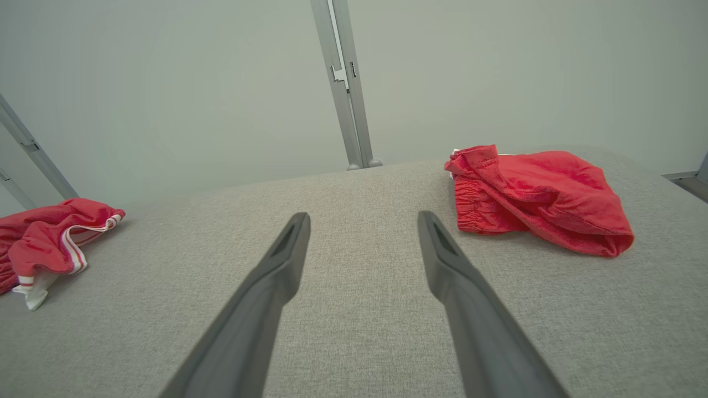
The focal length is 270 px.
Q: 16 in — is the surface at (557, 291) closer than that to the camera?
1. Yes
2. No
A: 1
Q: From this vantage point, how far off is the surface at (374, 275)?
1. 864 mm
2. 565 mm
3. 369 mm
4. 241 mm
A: 4
